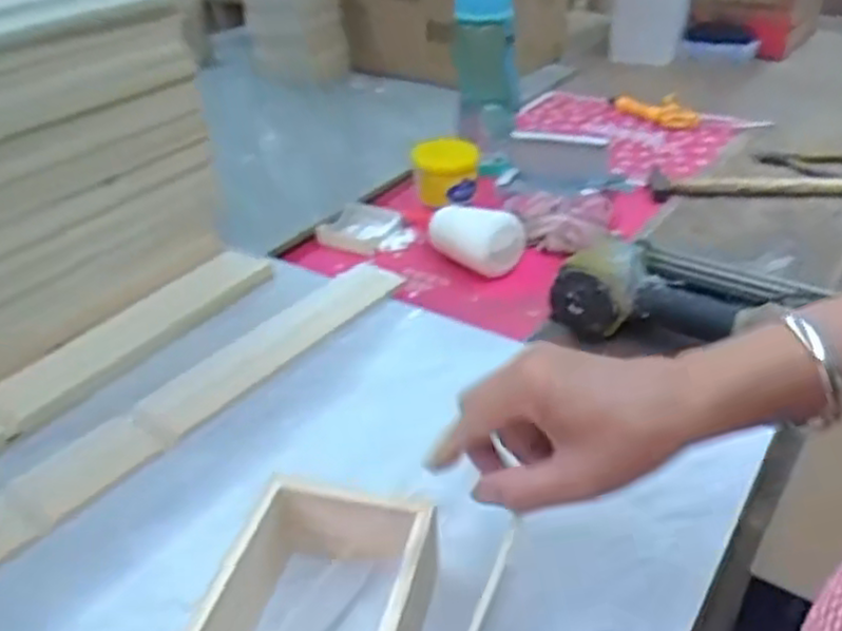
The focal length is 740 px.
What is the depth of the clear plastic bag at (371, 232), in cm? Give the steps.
Edges: (317, 225), (409, 244)
True size ≈ 10.8 cm
Size in pixels = √((409 - 317)² + (244 - 225)²) = 94 px
Depth = focal length × true size / size in pixels = 740 × 10.8 / 94 = 85.0 cm
